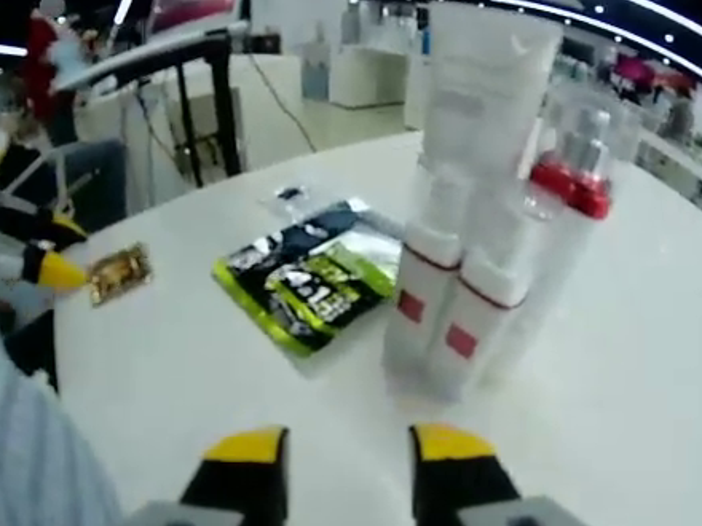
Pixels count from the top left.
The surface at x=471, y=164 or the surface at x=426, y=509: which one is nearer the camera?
The surface at x=426, y=509.
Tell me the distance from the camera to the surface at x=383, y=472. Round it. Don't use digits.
Fourteen centimetres.
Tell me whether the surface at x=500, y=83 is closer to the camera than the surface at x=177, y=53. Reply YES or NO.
YES.
